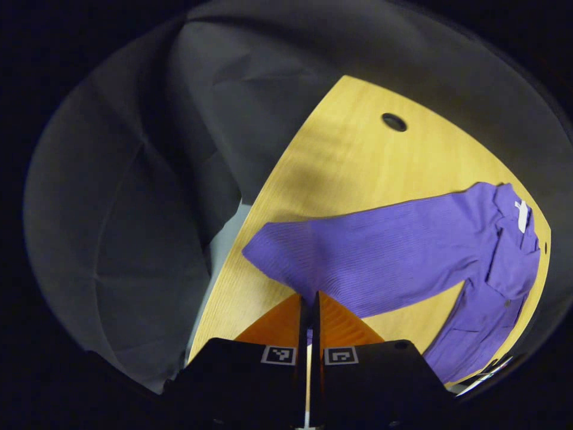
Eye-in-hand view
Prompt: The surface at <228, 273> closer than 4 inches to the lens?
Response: no

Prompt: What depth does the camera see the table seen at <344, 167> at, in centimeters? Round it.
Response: 23 centimeters

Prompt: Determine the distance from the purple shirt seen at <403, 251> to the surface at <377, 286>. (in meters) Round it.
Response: 0.06 meters

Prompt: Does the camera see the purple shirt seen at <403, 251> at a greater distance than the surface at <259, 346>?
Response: yes

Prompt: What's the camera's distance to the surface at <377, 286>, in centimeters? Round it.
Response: 18 centimeters

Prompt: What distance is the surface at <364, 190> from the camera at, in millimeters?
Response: 225 millimeters

